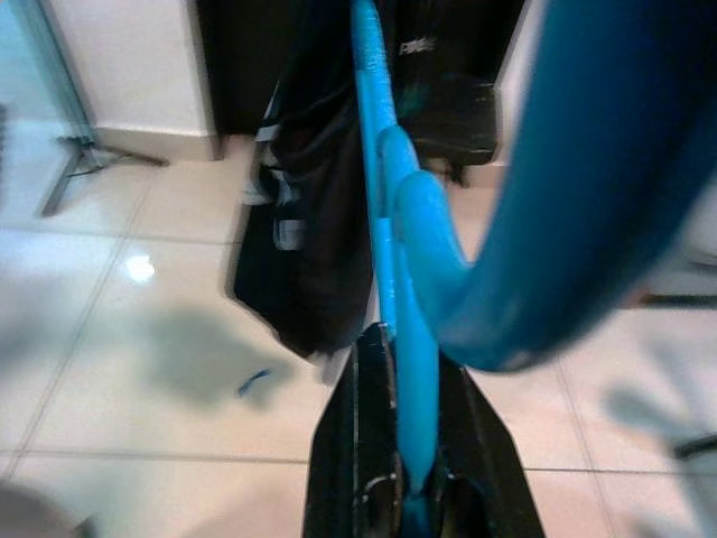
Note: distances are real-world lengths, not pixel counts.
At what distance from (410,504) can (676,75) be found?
0.07m

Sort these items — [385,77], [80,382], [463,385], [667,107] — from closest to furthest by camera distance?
[667,107] < [463,385] < [385,77] < [80,382]

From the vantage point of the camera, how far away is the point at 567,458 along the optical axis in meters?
0.91

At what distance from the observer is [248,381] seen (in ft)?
3.19

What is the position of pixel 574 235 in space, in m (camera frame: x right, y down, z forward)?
(0.025, -0.003, 0.053)

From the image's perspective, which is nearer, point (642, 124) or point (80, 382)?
point (642, 124)

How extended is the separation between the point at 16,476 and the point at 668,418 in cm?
129.8

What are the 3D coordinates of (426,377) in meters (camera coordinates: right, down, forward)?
(0.010, 0.016, 0.064)

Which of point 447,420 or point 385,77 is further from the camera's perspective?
point 385,77

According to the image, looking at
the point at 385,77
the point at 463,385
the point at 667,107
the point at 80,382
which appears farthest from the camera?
the point at 80,382

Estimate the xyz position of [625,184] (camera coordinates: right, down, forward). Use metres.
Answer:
(0.031, -0.009, 0.052)

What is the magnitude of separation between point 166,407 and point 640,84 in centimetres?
100.6

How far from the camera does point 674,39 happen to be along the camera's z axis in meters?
0.05

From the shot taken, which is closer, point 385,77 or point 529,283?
point 529,283

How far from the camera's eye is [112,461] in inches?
33.03

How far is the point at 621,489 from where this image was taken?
0.88 metres

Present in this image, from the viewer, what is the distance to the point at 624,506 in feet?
2.83

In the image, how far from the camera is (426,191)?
6.8 cm

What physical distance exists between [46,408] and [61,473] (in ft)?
0.44

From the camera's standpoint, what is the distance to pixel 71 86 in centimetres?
120.6

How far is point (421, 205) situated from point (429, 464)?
0.04m

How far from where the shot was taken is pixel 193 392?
93.8cm
